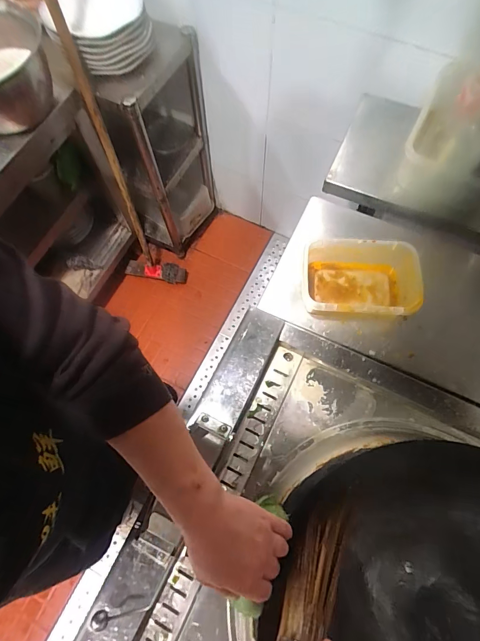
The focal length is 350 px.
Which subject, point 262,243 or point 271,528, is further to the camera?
point 262,243

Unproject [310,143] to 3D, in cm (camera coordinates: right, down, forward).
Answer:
(24.2, -60.5, 118.1)

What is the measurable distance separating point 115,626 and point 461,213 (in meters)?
1.021

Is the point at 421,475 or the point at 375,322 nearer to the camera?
the point at 421,475

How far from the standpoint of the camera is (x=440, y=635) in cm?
49.1

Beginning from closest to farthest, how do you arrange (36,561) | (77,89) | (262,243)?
(36,561), (77,89), (262,243)

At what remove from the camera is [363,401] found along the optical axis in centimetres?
65.8

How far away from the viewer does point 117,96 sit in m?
0.890

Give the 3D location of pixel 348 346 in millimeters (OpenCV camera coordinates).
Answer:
(208, 50, 658)

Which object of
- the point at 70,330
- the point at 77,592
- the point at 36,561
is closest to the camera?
the point at 70,330

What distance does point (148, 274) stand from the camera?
1555 mm

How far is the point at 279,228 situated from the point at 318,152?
475mm

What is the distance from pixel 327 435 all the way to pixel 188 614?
0.365 meters

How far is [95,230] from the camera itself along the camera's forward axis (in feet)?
4.250

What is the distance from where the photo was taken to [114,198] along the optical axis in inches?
49.25

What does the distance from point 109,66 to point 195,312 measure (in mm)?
936

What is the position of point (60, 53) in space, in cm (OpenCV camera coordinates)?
(-44.4, -66.0, 85.3)

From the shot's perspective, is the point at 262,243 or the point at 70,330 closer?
the point at 70,330

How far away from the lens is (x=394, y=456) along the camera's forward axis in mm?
461

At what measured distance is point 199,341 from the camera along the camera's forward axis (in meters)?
1.526

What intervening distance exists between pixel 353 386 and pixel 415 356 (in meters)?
0.125

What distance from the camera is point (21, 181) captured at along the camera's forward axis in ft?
3.265

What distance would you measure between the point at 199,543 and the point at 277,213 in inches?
55.70
